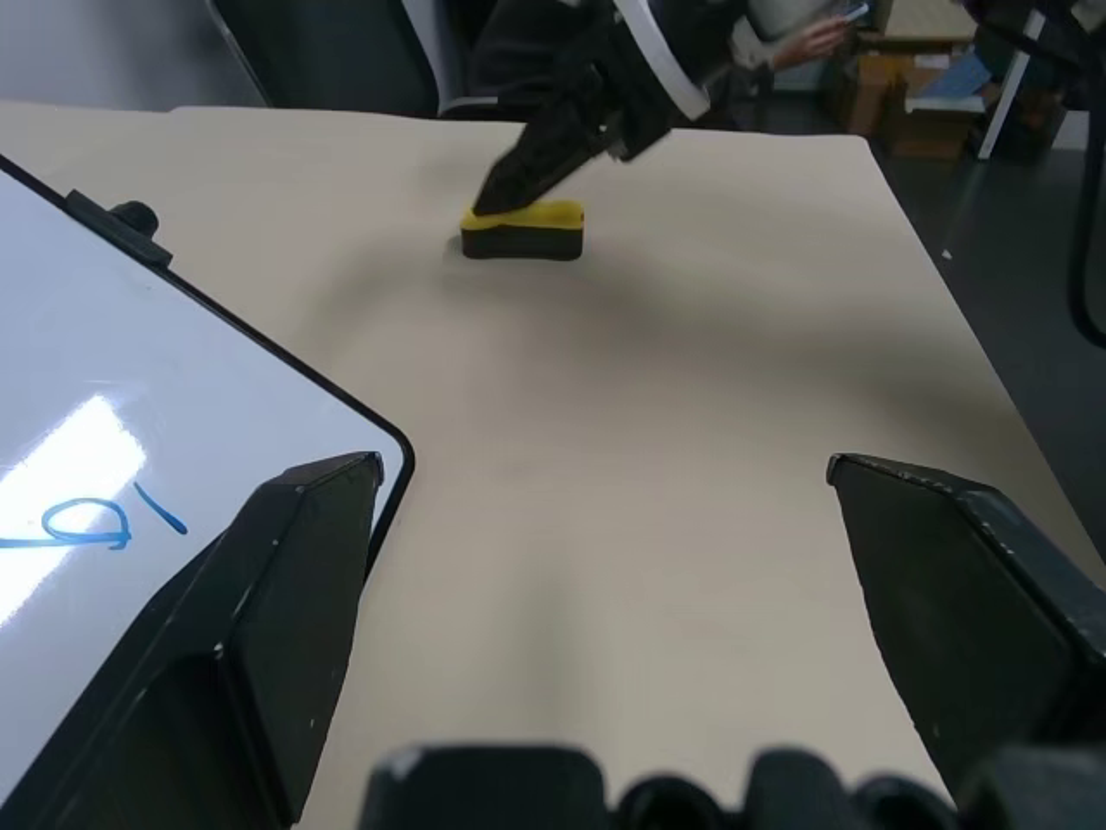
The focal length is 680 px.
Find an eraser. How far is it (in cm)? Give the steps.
Position in the image: (546, 229)
Edge pixels: (462, 230), (583, 230)
Apparent size = 583 - 462 = 121 px
Real size: about 6.7 cm
Depth = focal length * real size / apparent size = 680 * 6.7 / 121 = 37.7 cm
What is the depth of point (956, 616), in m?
0.072
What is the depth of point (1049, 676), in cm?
6.0
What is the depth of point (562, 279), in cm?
38.4
